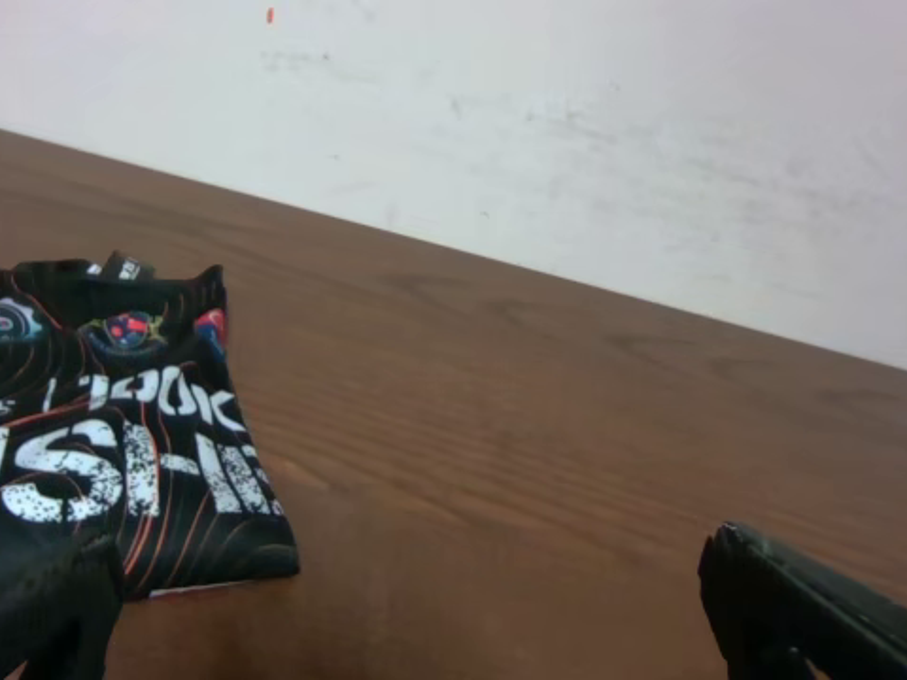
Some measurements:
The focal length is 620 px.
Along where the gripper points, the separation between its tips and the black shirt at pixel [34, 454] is 129 mm.
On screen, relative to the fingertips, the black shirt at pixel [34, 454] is higher.
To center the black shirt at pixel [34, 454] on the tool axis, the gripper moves 153 mm to the left and 77 mm down.
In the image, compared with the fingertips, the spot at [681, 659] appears lower.
